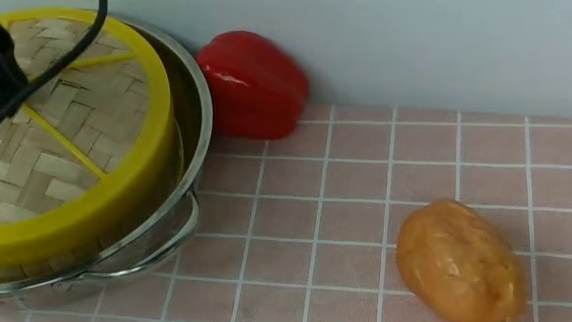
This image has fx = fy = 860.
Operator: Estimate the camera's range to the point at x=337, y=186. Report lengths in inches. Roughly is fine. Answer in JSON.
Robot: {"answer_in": 26}
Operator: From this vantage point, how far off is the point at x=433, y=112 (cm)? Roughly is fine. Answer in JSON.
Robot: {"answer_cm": 70}
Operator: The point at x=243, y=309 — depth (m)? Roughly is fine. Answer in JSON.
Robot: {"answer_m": 0.59}
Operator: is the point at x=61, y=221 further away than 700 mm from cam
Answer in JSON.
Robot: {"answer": false}
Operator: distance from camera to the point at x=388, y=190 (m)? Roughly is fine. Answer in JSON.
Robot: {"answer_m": 0.65}
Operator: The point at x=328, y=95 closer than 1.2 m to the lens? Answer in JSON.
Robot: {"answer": true}
